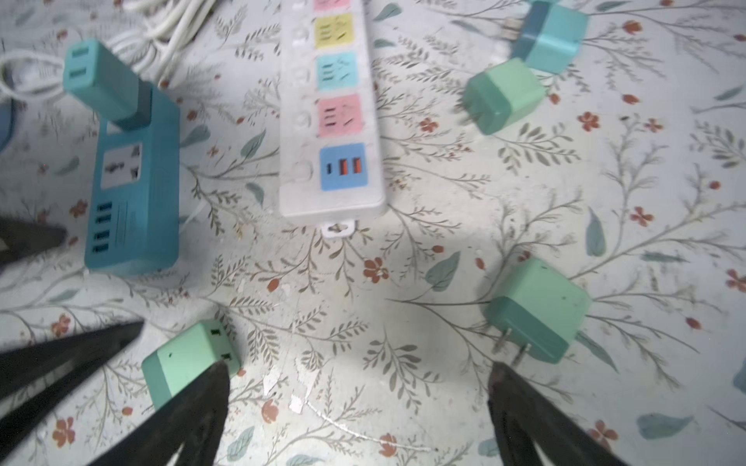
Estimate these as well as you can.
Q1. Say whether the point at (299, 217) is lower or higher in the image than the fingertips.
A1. In the image, the point at (299, 217) appears higher than the fingertips.

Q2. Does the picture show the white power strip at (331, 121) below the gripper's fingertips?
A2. No.

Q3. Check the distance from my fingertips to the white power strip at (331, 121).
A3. I'd put it at 6.7 inches.

